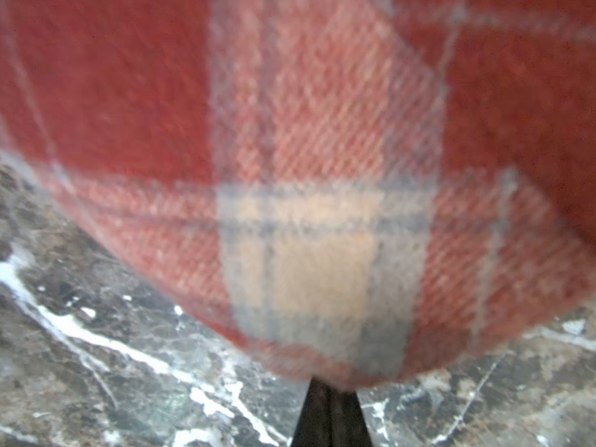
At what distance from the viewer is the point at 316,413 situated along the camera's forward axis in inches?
2.75

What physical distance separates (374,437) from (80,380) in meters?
0.129

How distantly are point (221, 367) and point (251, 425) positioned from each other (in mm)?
28

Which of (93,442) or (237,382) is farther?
(93,442)

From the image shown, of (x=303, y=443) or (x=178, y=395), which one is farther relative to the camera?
(x=178, y=395)

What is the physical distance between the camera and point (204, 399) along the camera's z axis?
12.1 cm

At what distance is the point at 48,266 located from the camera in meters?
0.121

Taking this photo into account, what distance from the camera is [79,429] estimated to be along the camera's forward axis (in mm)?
140

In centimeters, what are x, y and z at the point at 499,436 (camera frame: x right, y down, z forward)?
(7.8, 7.8, 9.6)

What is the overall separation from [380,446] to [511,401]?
54mm

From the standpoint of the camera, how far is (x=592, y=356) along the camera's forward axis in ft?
0.271

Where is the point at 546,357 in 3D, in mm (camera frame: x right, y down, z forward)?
(88, 44, 86)

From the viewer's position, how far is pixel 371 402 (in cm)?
10.5

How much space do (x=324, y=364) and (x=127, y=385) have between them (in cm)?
9.4

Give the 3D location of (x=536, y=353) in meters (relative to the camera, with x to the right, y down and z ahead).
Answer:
(0.085, 0.043, 0.087)

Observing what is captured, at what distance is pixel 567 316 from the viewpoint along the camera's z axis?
3.22 inches

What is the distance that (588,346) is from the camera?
82 mm

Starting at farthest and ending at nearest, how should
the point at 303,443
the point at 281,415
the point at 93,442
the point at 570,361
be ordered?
the point at 93,442 > the point at 281,415 > the point at 570,361 > the point at 303,443

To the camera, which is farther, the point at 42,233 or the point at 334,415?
the point at 42,233

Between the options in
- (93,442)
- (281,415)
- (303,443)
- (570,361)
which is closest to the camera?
(303,443)

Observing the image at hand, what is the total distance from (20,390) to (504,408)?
20.8 centimetres

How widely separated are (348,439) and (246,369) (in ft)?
0.201

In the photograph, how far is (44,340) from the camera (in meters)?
0.131
